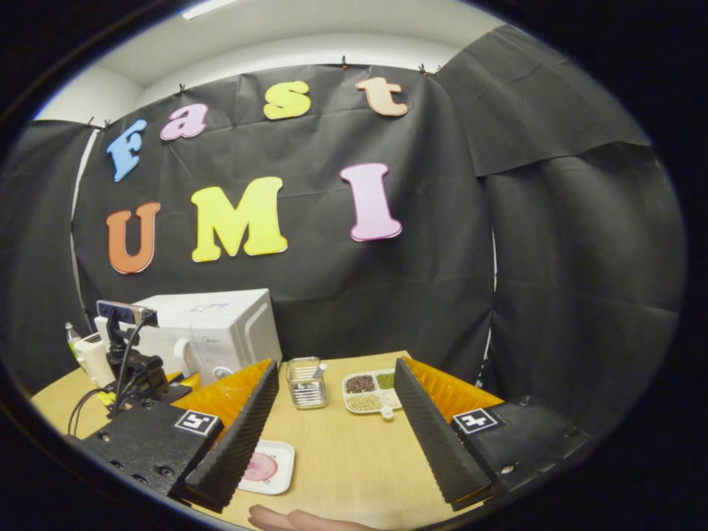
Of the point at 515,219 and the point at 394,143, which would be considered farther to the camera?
the point at 394,143

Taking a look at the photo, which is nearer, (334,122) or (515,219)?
(515,219)

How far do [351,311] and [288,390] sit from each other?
1.183 ft

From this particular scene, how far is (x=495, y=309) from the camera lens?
0.759 m

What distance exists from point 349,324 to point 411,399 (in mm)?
674

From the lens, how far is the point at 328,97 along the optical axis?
28.79 inches

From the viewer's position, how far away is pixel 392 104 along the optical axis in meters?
0.744

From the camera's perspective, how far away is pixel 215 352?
332mm

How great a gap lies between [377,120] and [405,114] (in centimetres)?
12.8

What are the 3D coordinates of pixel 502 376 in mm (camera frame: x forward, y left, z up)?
(681, -592, -472)

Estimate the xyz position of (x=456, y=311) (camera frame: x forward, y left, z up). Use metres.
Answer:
(0.771, -0.369, -0.181)

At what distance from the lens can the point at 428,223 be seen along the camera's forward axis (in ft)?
2.490

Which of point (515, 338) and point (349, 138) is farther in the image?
point (349, 138)

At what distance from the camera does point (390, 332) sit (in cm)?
76.9

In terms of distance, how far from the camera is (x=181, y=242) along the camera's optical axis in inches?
27.18

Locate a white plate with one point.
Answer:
[284, 468]

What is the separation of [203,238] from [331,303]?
0.520m

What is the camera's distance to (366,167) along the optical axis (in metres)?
0.740
